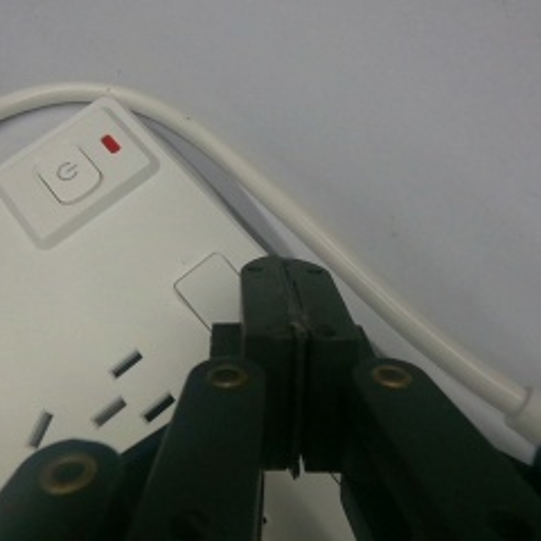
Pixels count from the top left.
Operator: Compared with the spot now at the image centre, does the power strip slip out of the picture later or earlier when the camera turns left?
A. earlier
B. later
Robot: B
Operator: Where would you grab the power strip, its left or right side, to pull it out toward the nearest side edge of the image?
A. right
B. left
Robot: B
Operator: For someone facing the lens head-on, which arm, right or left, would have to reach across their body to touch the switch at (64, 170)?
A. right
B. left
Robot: B
